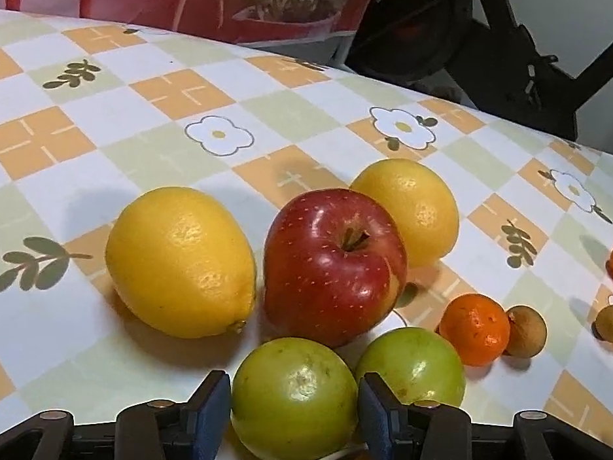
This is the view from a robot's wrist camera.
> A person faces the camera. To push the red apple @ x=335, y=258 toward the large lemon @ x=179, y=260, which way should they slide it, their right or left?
Right.
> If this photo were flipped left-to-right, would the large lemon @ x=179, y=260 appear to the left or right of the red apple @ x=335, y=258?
Right.
